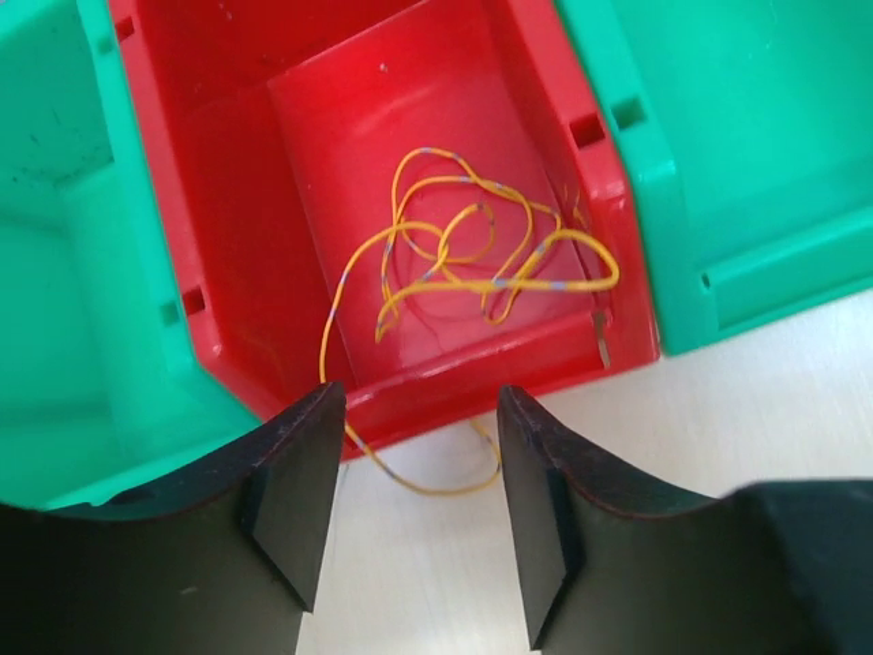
**Question:** If we only count the gripper's forward direction, how far is the red bin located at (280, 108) from the fingertips (inches)? No need to be exact. Write numbers in words.
**Answer:** six inches

